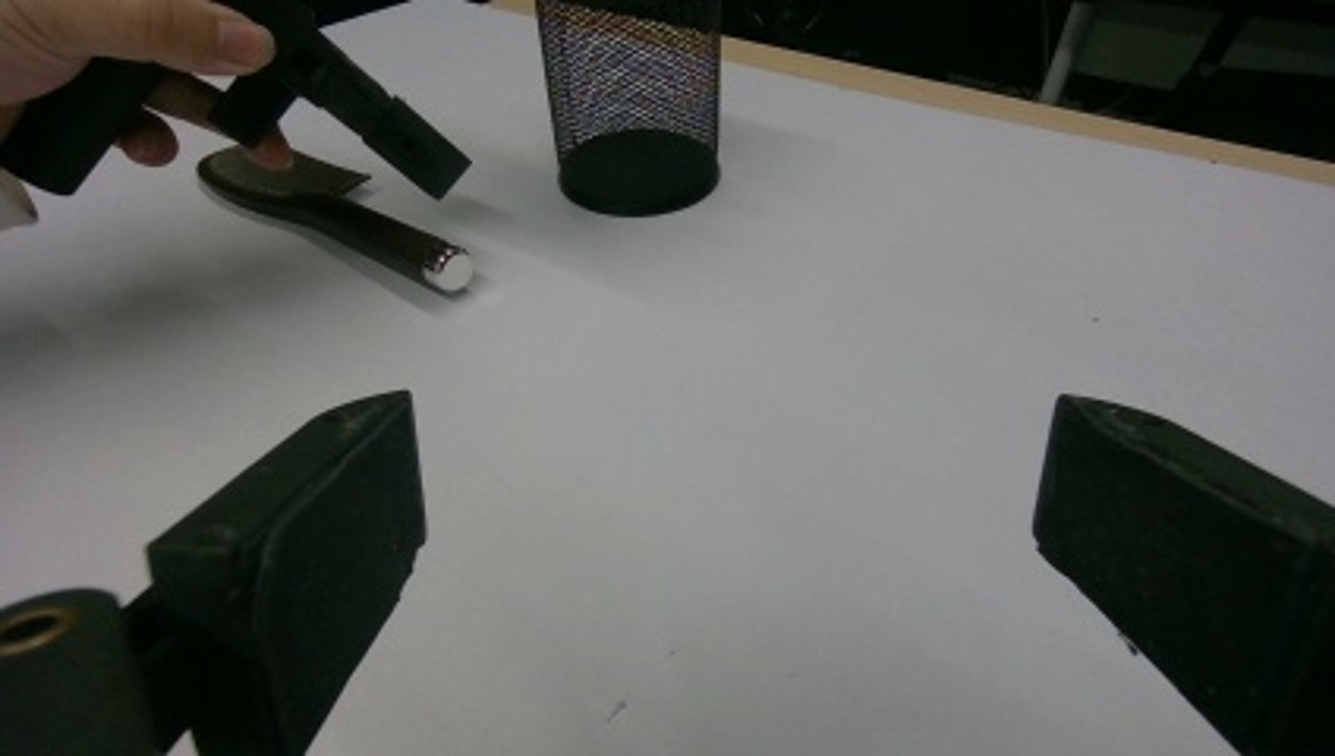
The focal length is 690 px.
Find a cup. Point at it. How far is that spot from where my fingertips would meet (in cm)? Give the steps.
Where the fingertips would meet: at (719, 429), depth ≈ 11.2 cm
Cup: at (628, 48), depth ≈ 27.4 cm
Ahead = object depth - fingertip depth = 27.4 - 11.2 = 16.2 cm
Right of the fingertips ≈ -2.4 cm
Down from the fingertips ≈ -14.1 cm
Straight-line distance = √(ahead² + right² + down²) = √(16.2² + (-2.4)² + (-14.1)²) = 21.6 cm
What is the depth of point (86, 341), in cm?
27.0
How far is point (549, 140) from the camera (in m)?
0.390
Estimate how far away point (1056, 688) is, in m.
0.165
